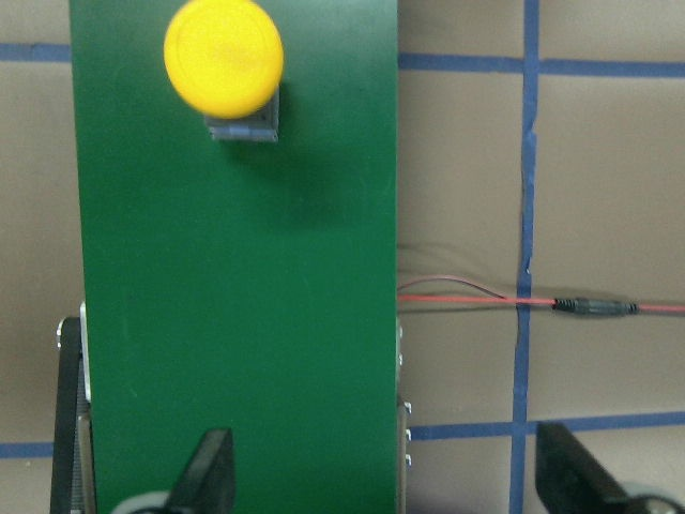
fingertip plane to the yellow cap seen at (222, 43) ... 1.1 centimeters
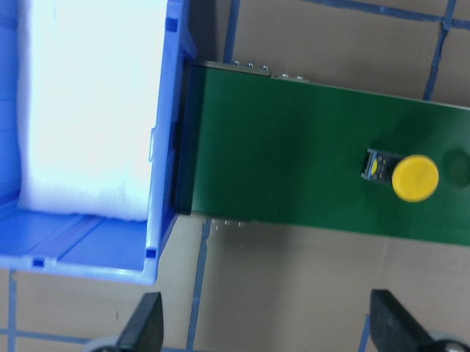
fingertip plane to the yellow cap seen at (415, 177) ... 15.2 centimeters
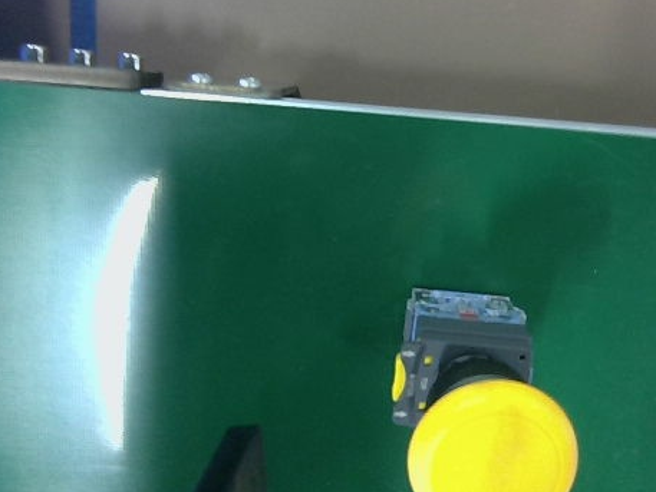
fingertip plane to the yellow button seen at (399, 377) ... 3.6 centimeters
